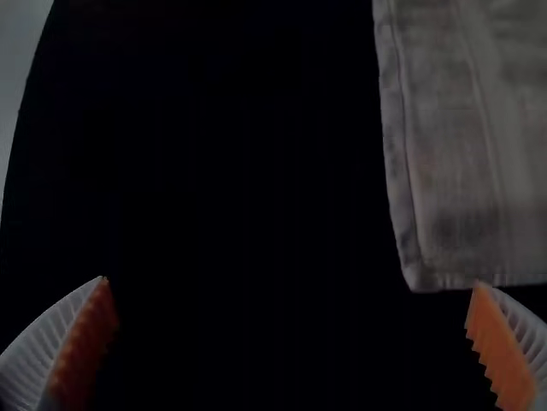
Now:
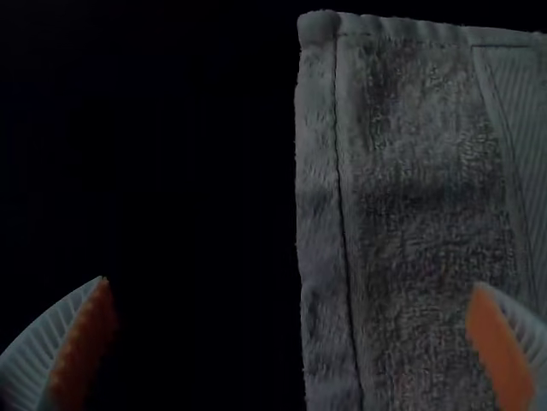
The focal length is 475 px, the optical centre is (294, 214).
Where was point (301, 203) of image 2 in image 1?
[375, 12]
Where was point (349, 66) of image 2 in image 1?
out of view
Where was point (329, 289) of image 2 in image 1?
[385, 33]
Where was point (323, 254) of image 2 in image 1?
[383, 24]
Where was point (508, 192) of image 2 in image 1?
[455, 17]
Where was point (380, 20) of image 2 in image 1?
out of view
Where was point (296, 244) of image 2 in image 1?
[373, 22]
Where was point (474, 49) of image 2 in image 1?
out of view
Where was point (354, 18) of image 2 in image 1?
out of view
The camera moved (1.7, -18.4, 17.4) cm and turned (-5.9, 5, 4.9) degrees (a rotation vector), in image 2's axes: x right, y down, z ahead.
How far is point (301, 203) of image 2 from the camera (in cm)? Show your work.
Same point in image 1: (375, 12)
Lens distortion: too large to triangulate
Depth ≈ 13.3 cm
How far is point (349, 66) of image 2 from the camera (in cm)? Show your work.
Same point in image 1: out of view, so can't triangulate
Depth ≈ 14.5 cm
